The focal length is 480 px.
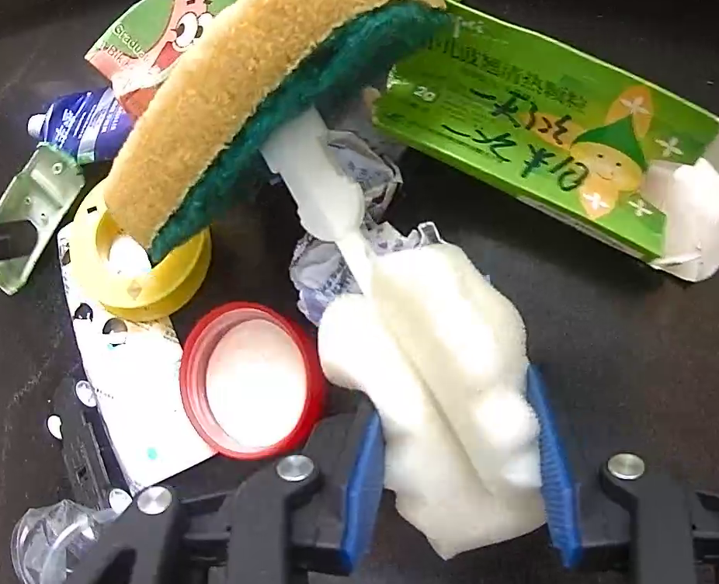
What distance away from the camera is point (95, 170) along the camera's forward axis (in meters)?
0.223

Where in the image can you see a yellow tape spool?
(151, 280)

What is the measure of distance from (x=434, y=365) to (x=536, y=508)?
1.64 inches

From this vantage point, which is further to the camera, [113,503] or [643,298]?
[113,503]

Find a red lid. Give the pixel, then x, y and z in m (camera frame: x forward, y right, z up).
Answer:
(254,383), at (0.163, -0.038, -0.032)

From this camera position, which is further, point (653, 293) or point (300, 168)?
point (653, 293)

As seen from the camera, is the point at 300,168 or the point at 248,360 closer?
the point at 300,168

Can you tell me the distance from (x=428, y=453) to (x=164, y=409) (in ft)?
0.365

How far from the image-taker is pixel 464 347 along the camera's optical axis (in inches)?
3.92

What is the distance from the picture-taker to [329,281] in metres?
0.141

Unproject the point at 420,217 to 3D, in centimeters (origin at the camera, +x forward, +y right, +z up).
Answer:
(16.4, 2.1, 2.6)

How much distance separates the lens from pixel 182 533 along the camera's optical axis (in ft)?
0.239

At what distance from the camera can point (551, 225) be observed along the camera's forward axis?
0.150m

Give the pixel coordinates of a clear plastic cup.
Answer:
[64,538]

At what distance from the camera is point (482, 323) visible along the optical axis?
0.102 meters

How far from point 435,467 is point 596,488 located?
0.040 m

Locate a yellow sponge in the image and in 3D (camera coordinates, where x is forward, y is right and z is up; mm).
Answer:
(273, 64), at (96, -21, 49)

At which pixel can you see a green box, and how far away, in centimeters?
(576, 150), 13.1 centimeters

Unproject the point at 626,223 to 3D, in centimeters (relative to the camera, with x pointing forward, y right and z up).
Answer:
(12.5, 7.8, 2.0)

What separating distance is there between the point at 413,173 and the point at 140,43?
0.430ft

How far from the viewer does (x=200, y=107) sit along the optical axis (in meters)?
0.102

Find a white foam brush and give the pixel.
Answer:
[436,375]

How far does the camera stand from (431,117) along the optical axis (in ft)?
0.480
